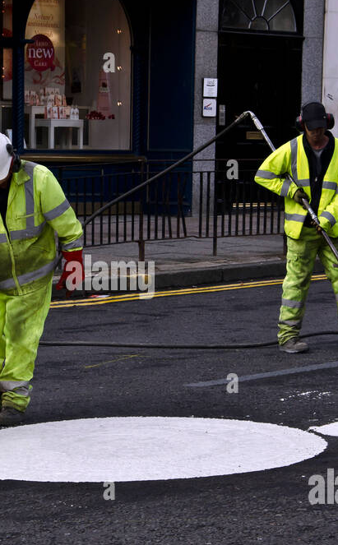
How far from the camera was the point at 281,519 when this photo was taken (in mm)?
6609

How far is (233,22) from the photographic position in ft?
75.0

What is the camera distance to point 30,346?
868 cm

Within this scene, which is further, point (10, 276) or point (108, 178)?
point (108, 178)

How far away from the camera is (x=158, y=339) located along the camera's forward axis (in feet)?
39.3

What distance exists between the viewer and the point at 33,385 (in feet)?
32.7

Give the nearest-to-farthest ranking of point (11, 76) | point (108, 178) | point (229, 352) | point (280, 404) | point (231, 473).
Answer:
1. point (231, 473)
2. point (280, 404)
3. point (229, 352)
4. point (108, 178)
5. point (11, 76)

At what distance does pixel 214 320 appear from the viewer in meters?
13.1

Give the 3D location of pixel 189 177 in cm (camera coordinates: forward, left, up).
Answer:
(1679, -23, 105)

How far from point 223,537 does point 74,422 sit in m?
2.51

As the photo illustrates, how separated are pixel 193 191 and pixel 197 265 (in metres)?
1.50

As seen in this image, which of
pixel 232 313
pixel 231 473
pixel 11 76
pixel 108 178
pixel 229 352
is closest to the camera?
pixel 231 473

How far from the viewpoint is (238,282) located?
633 inches

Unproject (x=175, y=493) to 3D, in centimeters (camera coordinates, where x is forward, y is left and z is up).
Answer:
(705, -3, -104)

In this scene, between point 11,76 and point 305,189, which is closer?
point 305,189

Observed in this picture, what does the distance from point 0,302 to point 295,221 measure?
3.37 m

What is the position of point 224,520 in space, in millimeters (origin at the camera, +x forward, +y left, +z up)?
(6583, -242, -1088)

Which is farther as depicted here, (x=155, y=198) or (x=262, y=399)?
(x=155, y=198)

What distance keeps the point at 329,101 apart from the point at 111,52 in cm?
373

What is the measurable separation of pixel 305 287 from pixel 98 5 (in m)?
11.6

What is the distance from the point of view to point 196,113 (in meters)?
22.3

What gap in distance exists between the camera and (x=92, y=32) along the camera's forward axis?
2216cm

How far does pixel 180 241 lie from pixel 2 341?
9.48 metres
